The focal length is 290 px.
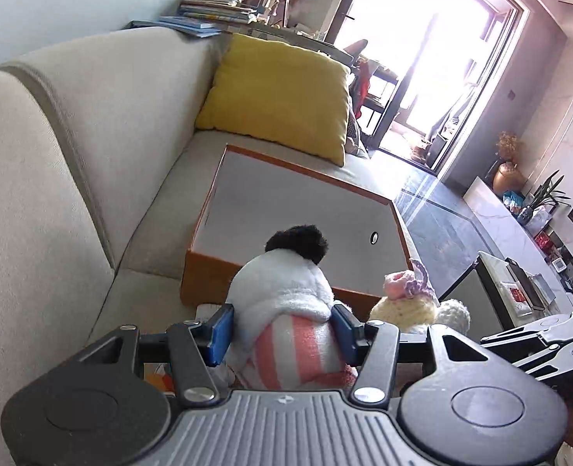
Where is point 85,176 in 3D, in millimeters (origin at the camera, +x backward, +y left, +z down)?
(-271, 234, -69)

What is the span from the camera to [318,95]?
72.2cm

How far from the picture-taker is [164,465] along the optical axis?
3.6 cm

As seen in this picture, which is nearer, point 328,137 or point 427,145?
point 328,137

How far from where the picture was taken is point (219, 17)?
0.777 meters

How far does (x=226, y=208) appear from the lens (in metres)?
0.369

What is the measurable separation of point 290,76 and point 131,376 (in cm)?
80.6

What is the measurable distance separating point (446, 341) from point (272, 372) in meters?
0.069

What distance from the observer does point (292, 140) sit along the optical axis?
0.712 m

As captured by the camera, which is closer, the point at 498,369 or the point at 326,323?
the point at 498,369

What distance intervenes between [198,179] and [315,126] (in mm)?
374

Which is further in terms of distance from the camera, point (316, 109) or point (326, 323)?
point (316, 109)

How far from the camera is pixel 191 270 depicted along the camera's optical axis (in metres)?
0.268

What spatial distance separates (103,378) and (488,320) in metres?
0.863

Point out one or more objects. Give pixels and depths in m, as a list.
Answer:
- plush toy (284, 292): 0.127 m
- low table (495, 280): 0.649 m
- beige sofa (50, 175): 0.215 m
- yellow cushion (279, 95): 0.705 m
- orange box (202, 276): 0.273 m

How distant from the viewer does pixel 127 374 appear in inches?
2.37

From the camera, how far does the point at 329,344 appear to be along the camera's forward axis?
4.49 inches

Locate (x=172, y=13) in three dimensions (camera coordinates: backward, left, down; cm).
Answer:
(-68.3, 36.8, -72.7)
